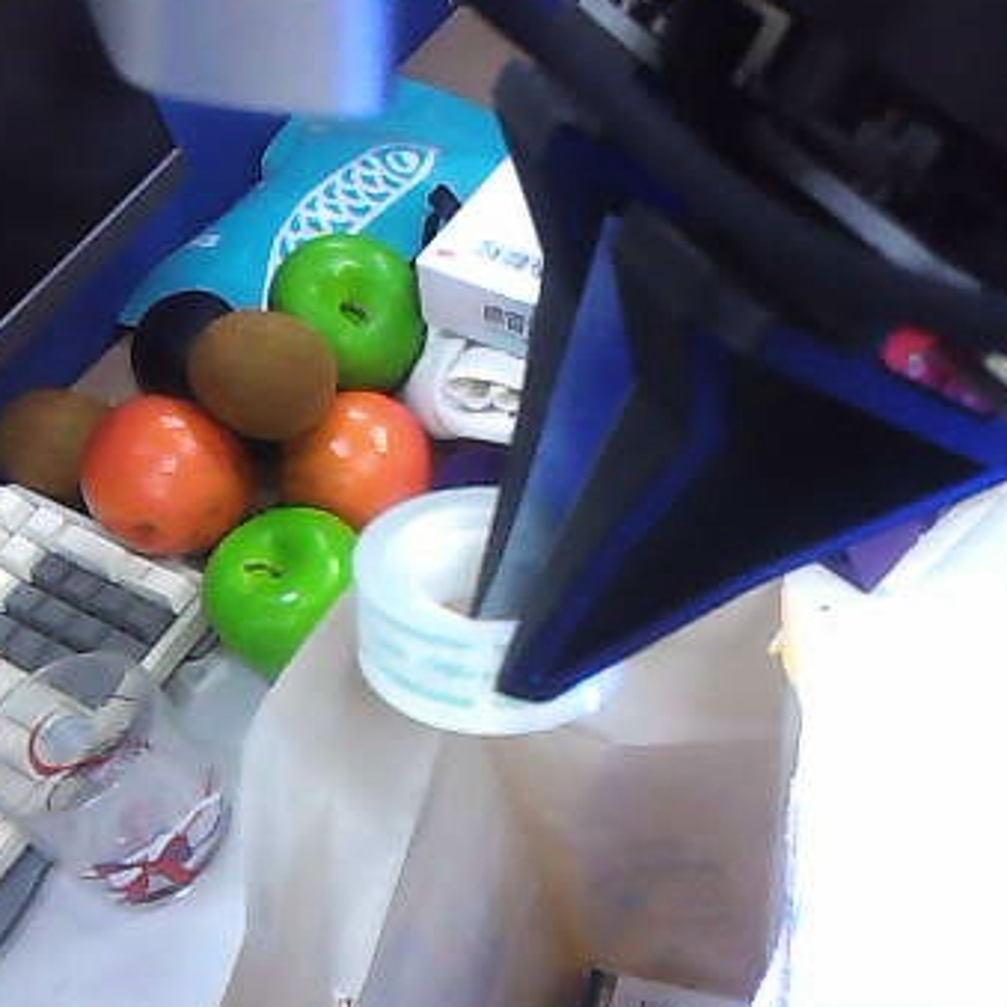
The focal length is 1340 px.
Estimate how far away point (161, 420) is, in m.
0.632
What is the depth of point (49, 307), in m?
0.582
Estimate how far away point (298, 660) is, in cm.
30.6
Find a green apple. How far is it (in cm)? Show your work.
Position in the image: (349, 286)
Endpoints: (305, 245), (411, 365)
Apparent size = √((411 − 305)² + (365 − 245)²) = 160 px
Physical size ≈ 7.8 cm
Distance from the camera = focal length × physical size ÷ apparent size = 1340 × 7.8 ÷ 160 = 65.3 cm
